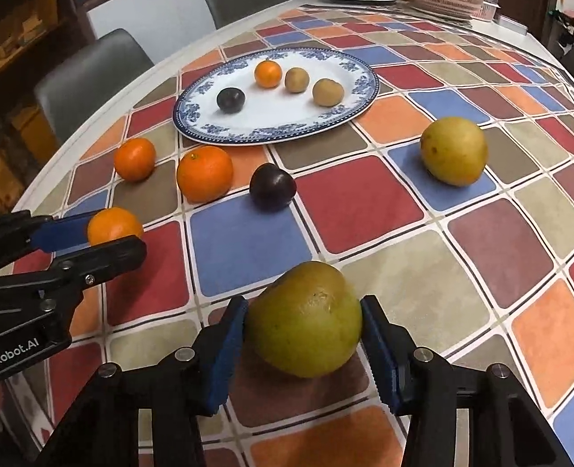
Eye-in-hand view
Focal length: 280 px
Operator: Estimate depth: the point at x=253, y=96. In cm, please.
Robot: The estimated depth of the point at x=253, y=96 from the camera is 27 cm.
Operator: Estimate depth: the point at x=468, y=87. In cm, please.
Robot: The estimated depth of the point at x=468, y=87 from the camera is 25 cm.
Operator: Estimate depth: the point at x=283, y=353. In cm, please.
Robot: The estimated depth of the point at x=283, y=353 from the camera is 10 cm.
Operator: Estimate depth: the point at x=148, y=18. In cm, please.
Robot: The estimated depth of the point at x=148, y=18 from the camera is 71 cm.
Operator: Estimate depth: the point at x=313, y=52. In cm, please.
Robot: The estimated depth of the point at x=313, y=52 from the camera is 30 cm.
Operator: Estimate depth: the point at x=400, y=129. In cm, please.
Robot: The estimated depth of the point at x=400, y=129 from the camera is 21 cm.
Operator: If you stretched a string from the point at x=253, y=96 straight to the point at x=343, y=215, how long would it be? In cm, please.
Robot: Taking depth into account, the point at x=253, y=96 and the point at x=343, y=215 are 18 cm apart.
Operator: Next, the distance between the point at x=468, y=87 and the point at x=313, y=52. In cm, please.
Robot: A straight line from the point at x=468, y=87 to the point at x=313, y=52 would be 20 cm long.
